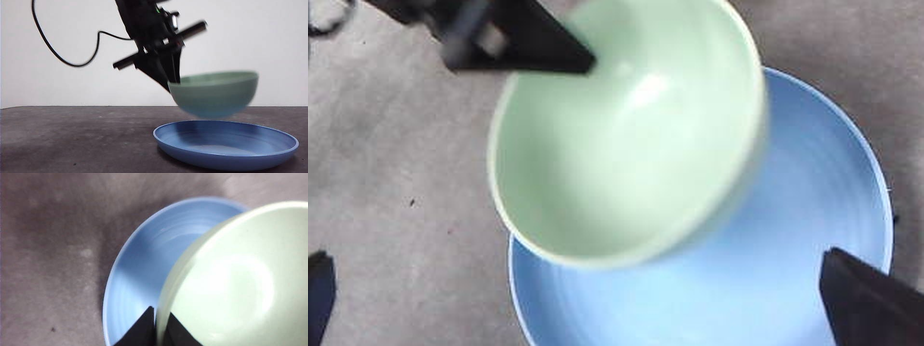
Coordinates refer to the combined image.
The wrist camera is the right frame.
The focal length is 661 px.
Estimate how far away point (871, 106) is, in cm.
35.4
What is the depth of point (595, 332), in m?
0.35
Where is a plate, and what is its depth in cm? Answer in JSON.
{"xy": [742, 336], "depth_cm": 32.0}
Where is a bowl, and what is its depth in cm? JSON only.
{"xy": [632, 122], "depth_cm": 34.6}
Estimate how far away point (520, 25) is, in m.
0.31
